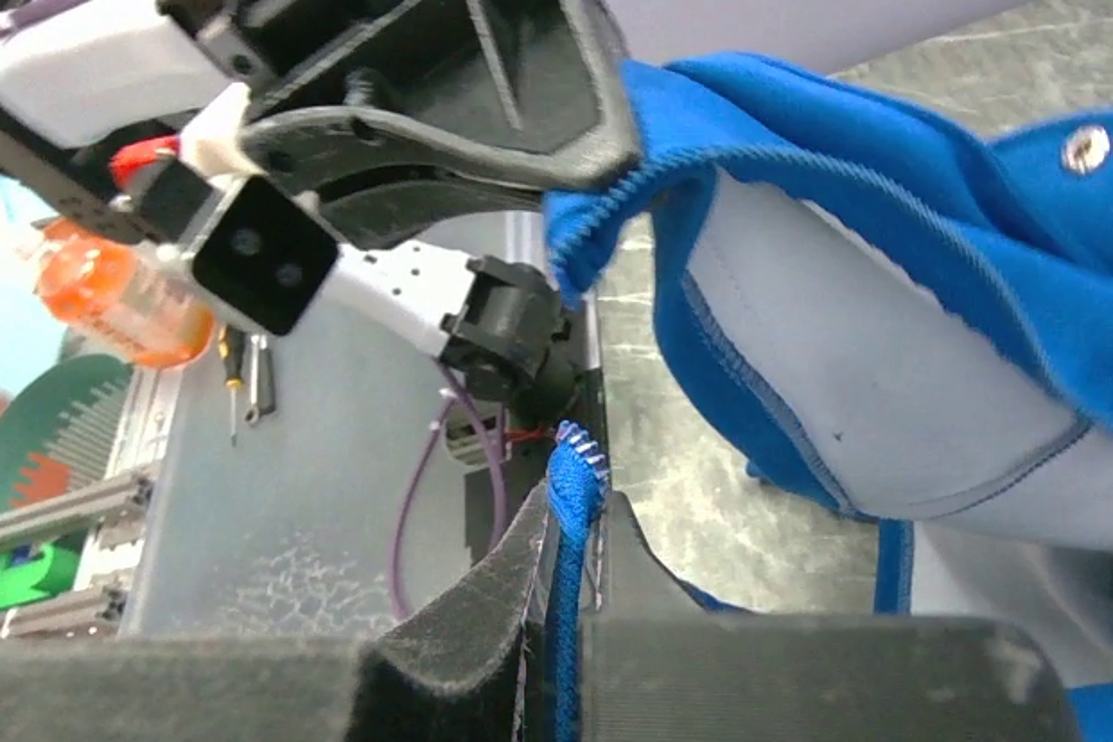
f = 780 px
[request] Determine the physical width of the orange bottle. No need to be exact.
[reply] From the image, the width of the orange bottle is estimated at 4in.
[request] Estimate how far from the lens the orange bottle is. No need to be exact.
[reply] The camera is separated from the orange bottle by 31in.
